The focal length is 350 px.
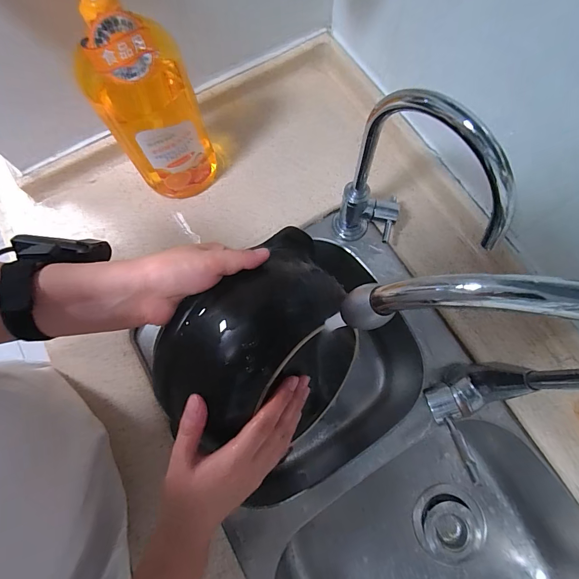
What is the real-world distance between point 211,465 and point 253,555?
0.213 meters

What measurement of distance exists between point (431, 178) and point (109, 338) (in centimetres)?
50.9

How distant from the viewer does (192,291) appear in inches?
11.75

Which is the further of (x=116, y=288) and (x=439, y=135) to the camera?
(x=439, y=135)

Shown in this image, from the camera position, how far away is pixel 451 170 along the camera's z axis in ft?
1.616

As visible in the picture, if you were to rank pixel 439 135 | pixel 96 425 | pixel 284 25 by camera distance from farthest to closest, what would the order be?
pixel 284 25 → pixel 439 135 → pixel 96 425

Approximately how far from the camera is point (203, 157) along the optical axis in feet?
1.567

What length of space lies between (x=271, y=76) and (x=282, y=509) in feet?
2.051

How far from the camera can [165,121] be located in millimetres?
398

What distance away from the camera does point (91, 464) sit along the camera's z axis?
0.316 meters

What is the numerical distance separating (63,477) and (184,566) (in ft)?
0.378

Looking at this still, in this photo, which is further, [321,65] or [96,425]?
[321,65]

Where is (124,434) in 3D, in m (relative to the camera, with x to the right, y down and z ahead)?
(-0.206, 0.182, 0.438)

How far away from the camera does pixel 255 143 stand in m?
0.559

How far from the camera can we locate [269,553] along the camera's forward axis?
405mm

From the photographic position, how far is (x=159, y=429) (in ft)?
1.442

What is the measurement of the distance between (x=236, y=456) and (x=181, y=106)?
14.60 inches

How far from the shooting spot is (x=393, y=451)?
17.44 inches

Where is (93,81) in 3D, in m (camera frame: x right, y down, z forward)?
(-0.191, -0.203, 0.341)

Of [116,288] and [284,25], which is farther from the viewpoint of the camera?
[284,25]

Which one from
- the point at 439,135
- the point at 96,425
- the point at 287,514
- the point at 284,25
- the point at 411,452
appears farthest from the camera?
the point at 411,452

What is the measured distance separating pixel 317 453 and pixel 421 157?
1.574 ft

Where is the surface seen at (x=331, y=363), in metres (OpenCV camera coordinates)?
(0.045, 0.079, 0.374)
